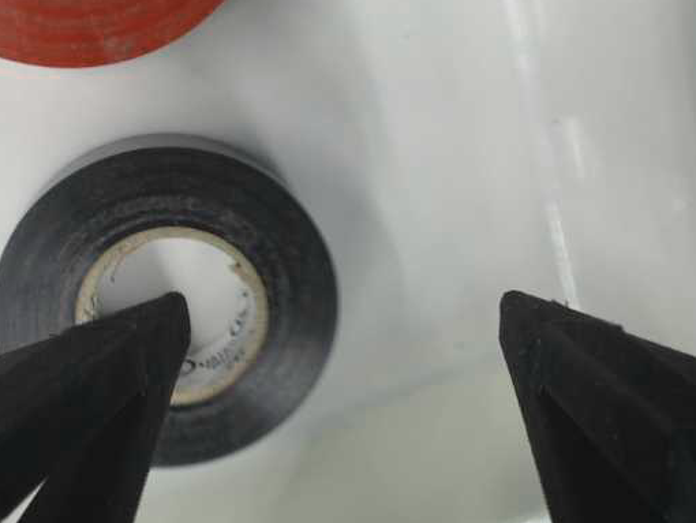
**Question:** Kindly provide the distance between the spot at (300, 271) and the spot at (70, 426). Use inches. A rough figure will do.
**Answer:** about 3 inches

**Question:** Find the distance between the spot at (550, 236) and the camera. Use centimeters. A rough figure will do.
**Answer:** about 20 centimeters

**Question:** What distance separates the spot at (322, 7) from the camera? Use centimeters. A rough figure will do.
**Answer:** about 18 centimeters

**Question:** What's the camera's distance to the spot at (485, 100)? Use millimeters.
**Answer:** about 193 millimeters

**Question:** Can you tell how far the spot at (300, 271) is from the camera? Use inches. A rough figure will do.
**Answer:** about 7 inches

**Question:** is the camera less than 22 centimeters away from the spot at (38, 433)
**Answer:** yes

